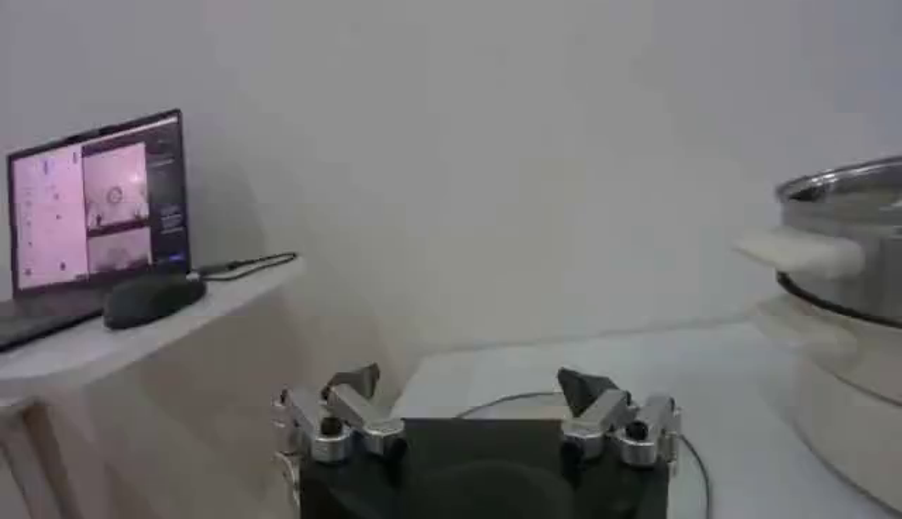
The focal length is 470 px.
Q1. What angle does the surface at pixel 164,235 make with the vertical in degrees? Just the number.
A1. 20

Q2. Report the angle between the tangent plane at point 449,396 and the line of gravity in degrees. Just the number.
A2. 90

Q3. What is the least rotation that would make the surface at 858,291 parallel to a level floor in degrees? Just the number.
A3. 83

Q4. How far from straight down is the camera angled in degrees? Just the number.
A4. 78

